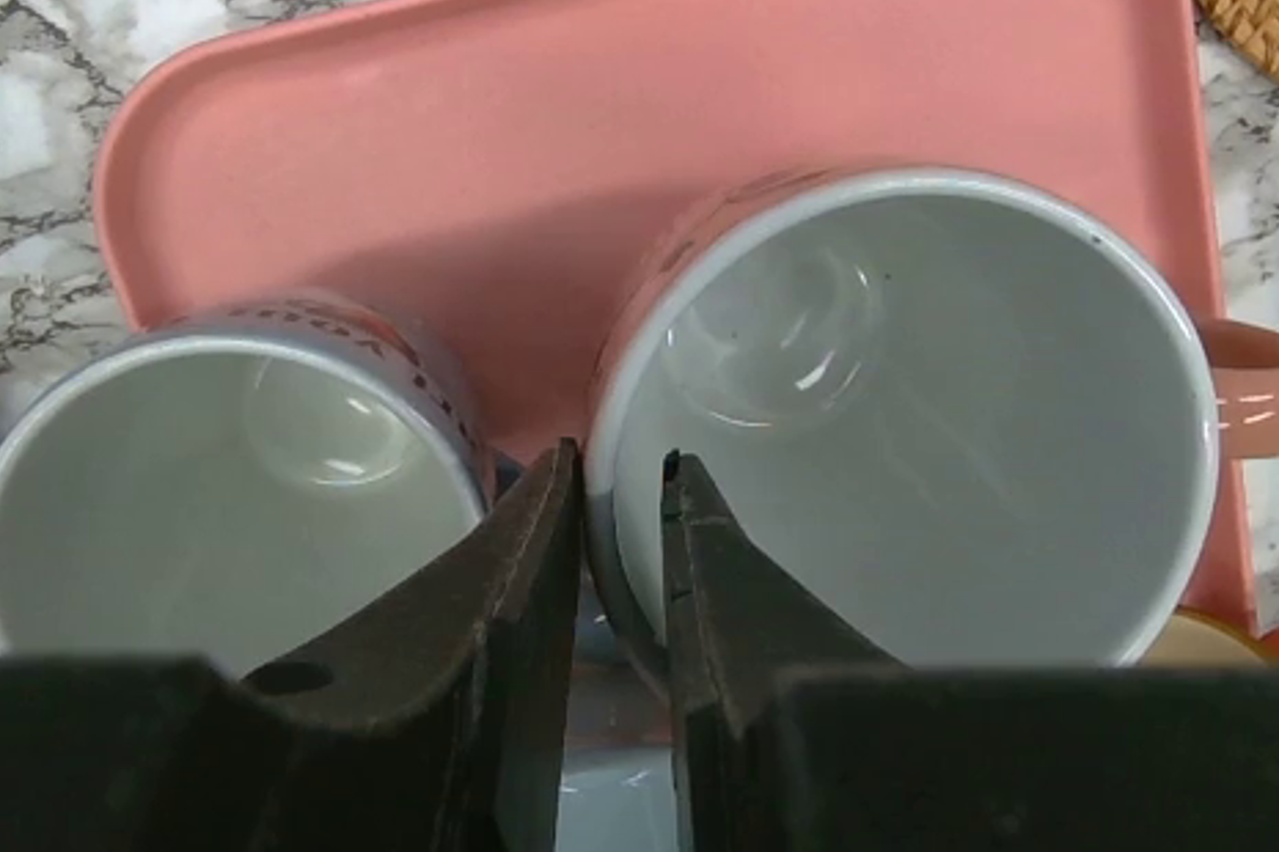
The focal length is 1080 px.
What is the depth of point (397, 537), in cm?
21.1
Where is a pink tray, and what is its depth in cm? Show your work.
Location: (468, 155)
Endpoints: (119, 288), (1194, 65)
Apparent span = √((1194 − 119)² + (288 − 65)²) = 1098 px
Actual span ≈ 22.0 cm
Depth = focal length × actual span ÷ apparent span = 1080 × 22.0 ÷ 1098 = 21.6 cm
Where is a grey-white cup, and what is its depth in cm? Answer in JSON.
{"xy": [235, 479], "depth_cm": 20.9}
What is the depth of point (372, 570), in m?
0.204
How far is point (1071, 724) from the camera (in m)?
0.033
